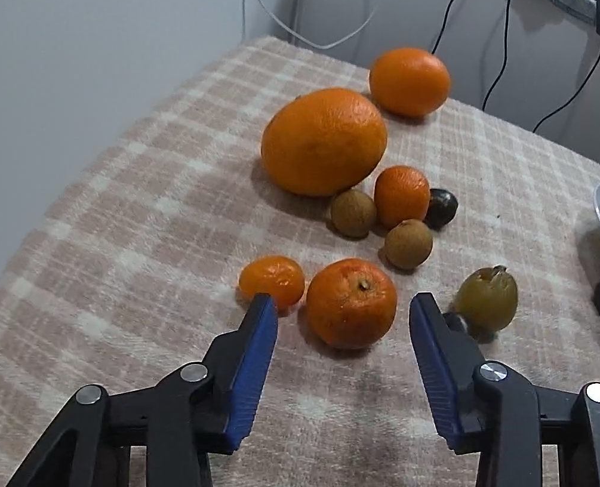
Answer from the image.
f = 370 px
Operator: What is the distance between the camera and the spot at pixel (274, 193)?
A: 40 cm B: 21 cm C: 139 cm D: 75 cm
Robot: B
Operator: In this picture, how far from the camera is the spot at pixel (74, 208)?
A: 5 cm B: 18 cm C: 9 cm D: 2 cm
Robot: B
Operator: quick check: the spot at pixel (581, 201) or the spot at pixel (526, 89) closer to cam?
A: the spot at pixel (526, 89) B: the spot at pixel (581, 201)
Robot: B
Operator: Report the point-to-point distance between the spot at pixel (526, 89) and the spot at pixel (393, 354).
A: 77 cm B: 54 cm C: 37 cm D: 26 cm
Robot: B
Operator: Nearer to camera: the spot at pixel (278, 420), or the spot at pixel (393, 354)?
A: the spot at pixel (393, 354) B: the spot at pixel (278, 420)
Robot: B
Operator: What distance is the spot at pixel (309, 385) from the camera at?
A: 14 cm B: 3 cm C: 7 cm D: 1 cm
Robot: A
